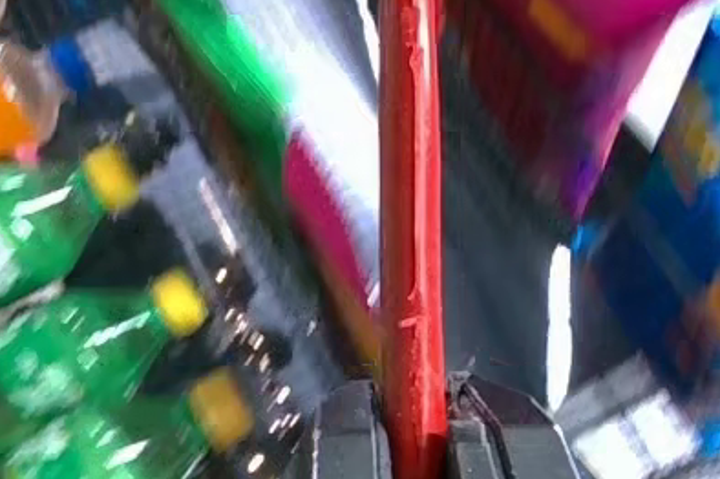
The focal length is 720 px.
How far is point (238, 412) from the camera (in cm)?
31.7
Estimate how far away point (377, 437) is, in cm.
7.7
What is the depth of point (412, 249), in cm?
8.0
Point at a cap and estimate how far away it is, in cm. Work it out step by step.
Location: (220, 408)
Opposite edges: (197, 422), (243, 399)
Apparent size = sqrt((243 - 197)**2 + (422 - 399)**2) = 51 px
True size ~ 2.2 cm
Distance from the camera = focal length * true size / apparent size = 720 * 2.2 / 51 = 31.1 cm
